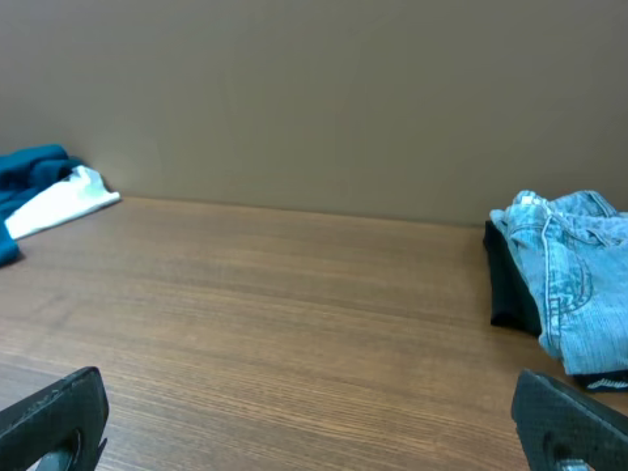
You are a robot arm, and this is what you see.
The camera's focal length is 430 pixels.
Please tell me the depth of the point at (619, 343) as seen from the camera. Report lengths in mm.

Approximately 302 millimeters

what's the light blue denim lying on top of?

some black fabric

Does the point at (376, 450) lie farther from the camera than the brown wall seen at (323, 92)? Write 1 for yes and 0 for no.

0

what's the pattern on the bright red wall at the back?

the wall isn't bright red, it's a plain brownish-grey with no pattern.

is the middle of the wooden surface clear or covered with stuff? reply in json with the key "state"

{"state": "clear"}

